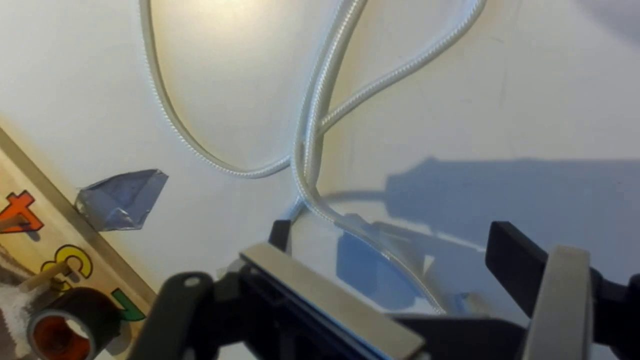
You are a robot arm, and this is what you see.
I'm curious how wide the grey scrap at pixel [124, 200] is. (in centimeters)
Looks like 3.9 centimeters.
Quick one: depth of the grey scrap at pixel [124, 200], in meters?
The depth is 0.246 meters.
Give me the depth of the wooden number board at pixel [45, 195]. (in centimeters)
Approximately 23.8 centimeters.
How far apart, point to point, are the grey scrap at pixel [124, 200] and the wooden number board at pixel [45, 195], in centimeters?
Around 4.8 centimeters.
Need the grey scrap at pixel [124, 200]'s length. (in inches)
2.3 inches.
